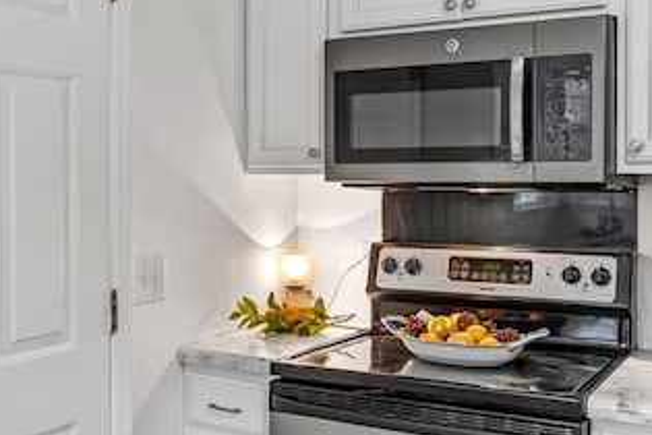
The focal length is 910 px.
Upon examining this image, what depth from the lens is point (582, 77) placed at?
224 cm

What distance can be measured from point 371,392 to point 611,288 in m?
0.75

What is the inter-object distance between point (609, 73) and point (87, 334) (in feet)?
4.66

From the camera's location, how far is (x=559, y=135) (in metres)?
2.26

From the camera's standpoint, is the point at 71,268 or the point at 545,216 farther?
the point at 545,216

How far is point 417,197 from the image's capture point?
2834 millimetres

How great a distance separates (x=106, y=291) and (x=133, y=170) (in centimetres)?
32

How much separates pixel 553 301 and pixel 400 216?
55 cm

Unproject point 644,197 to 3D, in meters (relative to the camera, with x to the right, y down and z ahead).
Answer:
(0.88, -0.06, 2.55)

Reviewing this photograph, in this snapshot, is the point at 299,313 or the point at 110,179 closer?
the point at 110,179

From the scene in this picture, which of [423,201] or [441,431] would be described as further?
[423,201]

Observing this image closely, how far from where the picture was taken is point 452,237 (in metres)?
2.77

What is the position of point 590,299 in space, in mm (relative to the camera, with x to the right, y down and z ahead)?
(724, 223, 2530)

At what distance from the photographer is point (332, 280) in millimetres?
3036

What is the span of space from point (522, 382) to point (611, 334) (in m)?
0.48

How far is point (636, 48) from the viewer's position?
225cm

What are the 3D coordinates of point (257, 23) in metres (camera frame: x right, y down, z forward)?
(-0.21, -0.59, 2.76)

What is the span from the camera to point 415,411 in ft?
7.18

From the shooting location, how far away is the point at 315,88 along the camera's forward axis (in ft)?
8.76

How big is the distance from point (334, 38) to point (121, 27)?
0.66 meters

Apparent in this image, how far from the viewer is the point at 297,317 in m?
2.73
